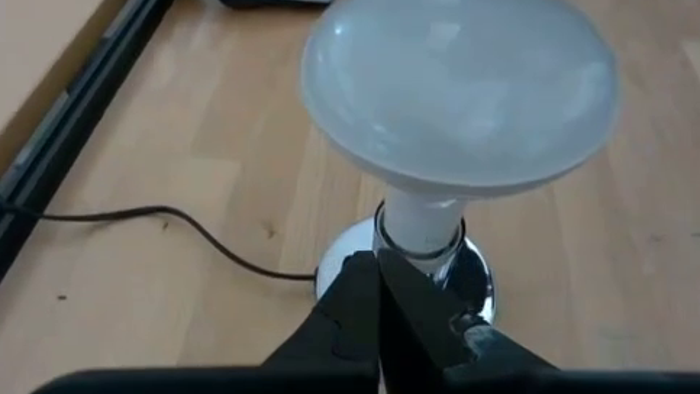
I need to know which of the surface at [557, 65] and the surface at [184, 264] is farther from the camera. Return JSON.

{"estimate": "surface at [184, 264]"}

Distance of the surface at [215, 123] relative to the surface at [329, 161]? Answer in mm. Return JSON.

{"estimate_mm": 97}

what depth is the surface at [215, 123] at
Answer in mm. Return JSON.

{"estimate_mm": 356}

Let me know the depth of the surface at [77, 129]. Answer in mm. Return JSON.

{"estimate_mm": 336}

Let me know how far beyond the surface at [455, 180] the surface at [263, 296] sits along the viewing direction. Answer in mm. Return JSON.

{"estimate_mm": 151}

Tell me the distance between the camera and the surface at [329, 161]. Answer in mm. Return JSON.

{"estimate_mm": 332}

